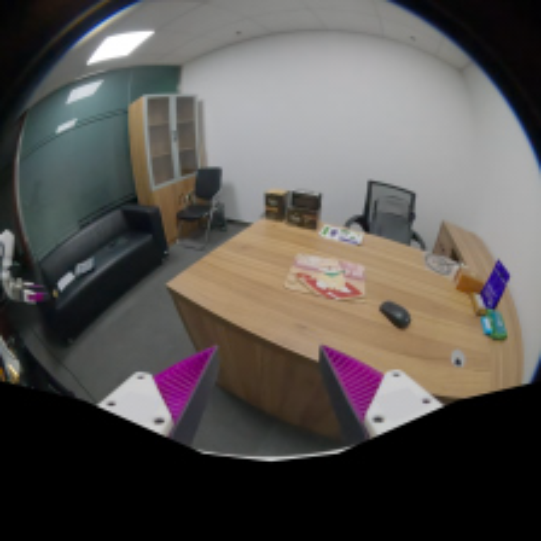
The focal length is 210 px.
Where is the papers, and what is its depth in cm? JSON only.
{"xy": [324, 274], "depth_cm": 70.5}
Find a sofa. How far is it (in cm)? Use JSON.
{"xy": [97, 257], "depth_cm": 149.4}
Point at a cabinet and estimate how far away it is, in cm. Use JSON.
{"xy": [165, 165], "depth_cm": 189.3}
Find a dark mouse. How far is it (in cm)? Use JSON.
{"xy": [394, 312], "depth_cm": 51.4}
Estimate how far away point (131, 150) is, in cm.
164.8
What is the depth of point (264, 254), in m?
0.813
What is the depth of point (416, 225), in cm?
171.2
